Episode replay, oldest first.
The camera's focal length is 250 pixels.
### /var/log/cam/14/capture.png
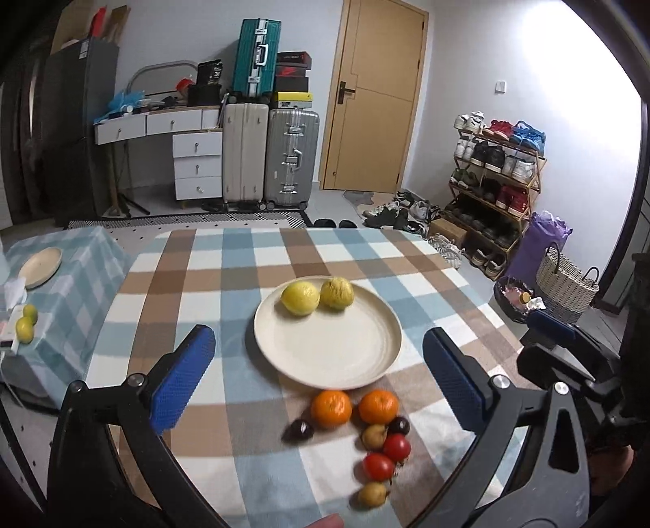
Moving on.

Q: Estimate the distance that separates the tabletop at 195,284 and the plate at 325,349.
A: 24 cm.
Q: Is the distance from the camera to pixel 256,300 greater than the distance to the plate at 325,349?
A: Yep.
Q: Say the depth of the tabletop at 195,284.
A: 39 cm.
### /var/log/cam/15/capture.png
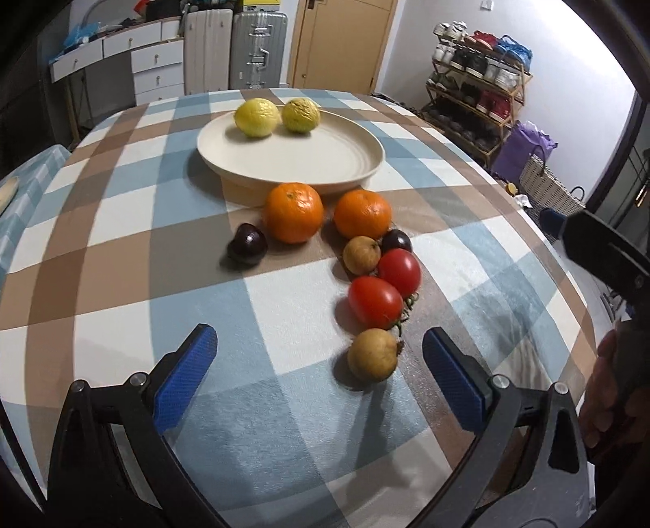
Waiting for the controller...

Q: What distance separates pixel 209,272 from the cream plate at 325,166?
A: 16 cm.
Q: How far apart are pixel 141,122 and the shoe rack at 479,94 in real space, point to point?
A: 178 cm.
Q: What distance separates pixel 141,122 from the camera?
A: 30 cm.
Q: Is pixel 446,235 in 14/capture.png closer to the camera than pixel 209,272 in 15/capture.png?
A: Nope.
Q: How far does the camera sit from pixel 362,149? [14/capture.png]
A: 232 cm.
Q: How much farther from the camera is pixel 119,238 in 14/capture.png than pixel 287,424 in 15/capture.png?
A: 116 cm.
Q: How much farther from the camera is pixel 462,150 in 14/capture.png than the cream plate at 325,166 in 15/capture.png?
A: 121 cm.
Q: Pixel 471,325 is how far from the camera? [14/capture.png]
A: 38 cm.
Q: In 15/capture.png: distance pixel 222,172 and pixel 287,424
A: 18 cm.
